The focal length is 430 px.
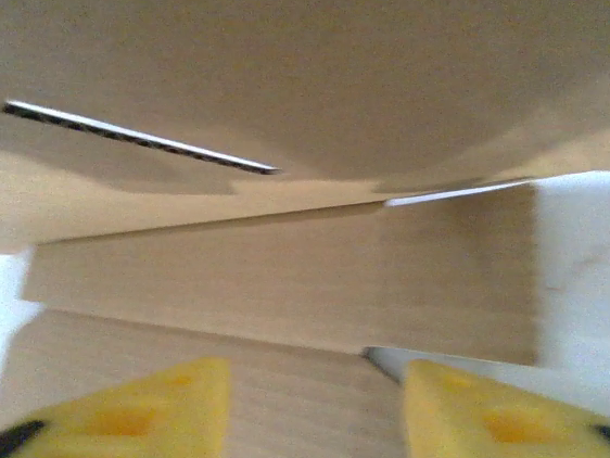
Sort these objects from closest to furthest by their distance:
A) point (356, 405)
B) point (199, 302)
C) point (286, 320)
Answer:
point (356, 405)
point (286, 320)
point (199, 302)

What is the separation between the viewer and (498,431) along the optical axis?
71mm

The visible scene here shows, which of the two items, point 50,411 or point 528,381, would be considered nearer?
point 50,411

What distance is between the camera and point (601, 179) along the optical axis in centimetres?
11.0

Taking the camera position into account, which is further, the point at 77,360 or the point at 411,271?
the point at 77,360

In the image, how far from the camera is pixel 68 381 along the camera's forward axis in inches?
9.89

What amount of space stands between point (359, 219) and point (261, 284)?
0.051m

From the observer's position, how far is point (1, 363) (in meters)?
0.321

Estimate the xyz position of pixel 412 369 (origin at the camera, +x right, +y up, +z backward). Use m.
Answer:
(0.023, -0.030, -0.091)

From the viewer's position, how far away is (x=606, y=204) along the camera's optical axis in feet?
0.355

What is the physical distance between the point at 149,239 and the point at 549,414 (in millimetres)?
214

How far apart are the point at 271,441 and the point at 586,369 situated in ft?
0.337

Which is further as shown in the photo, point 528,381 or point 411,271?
point 411,271

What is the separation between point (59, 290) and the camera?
0.294 meters

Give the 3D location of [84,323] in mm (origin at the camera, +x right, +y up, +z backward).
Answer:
(-134, -58, -260)

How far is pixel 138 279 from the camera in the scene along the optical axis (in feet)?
0.770

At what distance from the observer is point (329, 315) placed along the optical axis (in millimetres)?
151

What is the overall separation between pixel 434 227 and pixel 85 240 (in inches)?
9.64

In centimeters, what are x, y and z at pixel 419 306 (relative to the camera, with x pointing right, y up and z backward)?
(3.6, -2.4, -13.2)

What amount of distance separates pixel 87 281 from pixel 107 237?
3.1 centimetres

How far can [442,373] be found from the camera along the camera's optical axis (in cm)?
8.2

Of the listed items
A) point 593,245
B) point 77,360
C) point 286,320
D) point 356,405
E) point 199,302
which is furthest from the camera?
point 77,360
